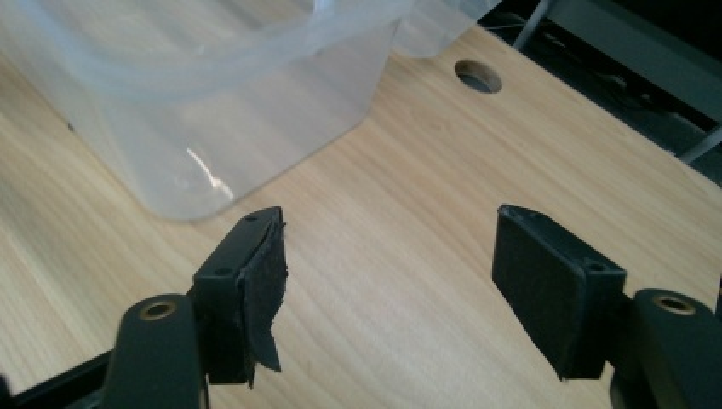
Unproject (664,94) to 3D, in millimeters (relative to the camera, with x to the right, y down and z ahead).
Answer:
(1328, -478, 1602)

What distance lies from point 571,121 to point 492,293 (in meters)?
0.214

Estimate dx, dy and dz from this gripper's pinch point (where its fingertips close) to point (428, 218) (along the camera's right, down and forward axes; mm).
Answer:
(36, 3, 132)

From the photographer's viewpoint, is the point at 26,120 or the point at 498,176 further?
the point at 498,176

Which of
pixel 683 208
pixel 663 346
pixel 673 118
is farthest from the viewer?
pixel 673 118

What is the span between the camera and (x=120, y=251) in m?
0.188

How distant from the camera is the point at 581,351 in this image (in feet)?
0.232

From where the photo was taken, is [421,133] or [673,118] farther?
[673,118]

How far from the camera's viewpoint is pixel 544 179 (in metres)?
0.292

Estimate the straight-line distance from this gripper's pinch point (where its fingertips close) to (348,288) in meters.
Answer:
0.102

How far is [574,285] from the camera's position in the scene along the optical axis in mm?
69

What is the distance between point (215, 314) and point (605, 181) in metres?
0.338

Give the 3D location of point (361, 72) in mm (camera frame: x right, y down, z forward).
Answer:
(1, -83, 233)

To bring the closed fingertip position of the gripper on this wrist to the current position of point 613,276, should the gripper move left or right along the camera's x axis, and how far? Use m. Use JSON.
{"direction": "right", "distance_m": 0.037}

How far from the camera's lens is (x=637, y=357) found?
62mm

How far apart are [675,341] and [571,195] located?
0.265 metres

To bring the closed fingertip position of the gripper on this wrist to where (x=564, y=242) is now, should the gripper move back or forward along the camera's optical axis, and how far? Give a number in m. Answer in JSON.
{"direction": "back", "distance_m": 0.034}

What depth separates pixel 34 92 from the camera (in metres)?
0.228

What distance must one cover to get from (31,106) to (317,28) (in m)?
0.190

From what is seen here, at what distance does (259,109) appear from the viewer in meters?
0.183

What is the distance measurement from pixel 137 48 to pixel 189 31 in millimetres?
43

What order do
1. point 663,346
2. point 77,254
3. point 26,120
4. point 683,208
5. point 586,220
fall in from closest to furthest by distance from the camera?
point 663,346, point 77,254, point 26,120, point 586,220, point 683,208

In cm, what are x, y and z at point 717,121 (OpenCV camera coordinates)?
(123.3, -28.4, 127.1)

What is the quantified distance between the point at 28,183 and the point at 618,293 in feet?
0.852

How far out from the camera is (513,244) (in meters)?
0.091

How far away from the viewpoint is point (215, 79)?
13.6cm

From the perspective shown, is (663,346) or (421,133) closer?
(663,346)
